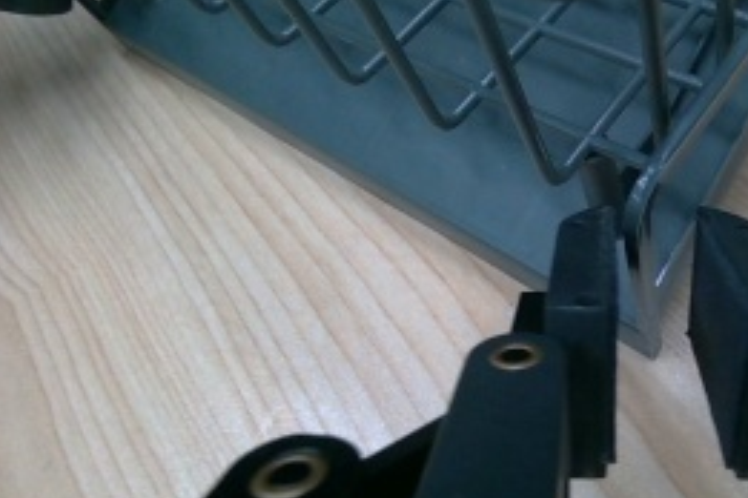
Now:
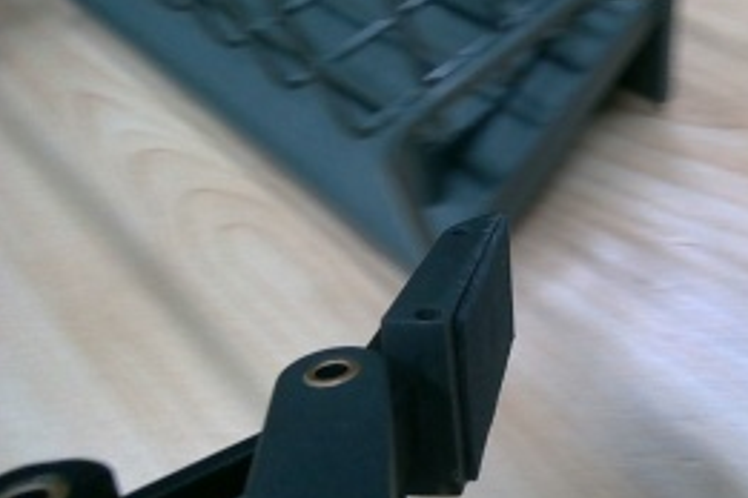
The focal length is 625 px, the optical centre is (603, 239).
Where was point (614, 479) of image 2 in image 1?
out of view
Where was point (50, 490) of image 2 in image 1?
on the gripper
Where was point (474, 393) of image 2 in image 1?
on the gripper
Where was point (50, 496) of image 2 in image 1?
on the gripper
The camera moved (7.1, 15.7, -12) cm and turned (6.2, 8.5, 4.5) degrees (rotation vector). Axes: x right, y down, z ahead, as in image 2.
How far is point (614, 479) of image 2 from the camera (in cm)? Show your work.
Same point in image 1: out of view, so can't triangulate
Depth ≈ 13.3 cm
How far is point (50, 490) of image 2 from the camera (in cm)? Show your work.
Same point in image 1: it moves with the camera, so can't triangulate
Depth ≈ 5.6 cm
